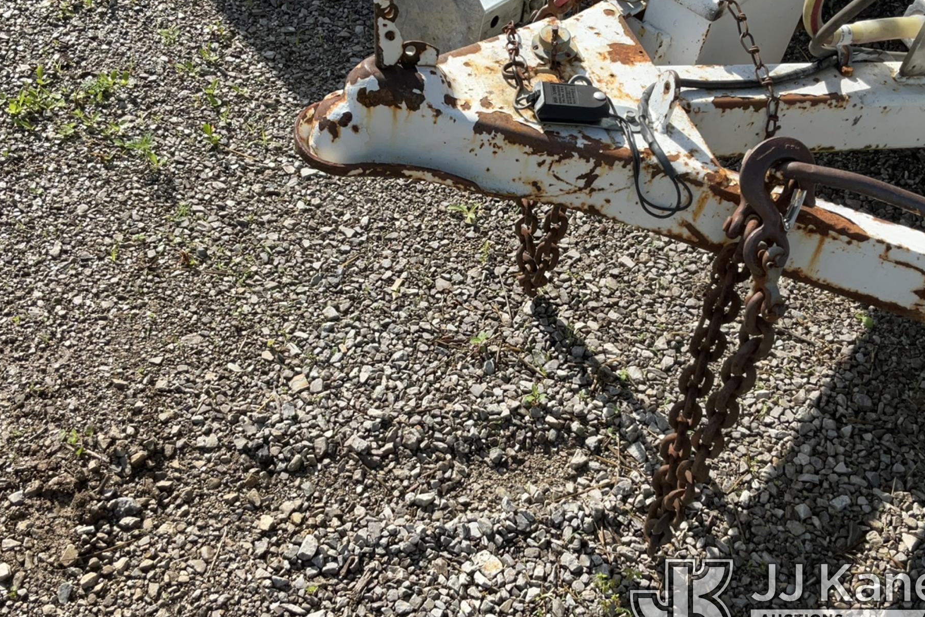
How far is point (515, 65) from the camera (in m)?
2.186
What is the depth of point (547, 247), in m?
3.244
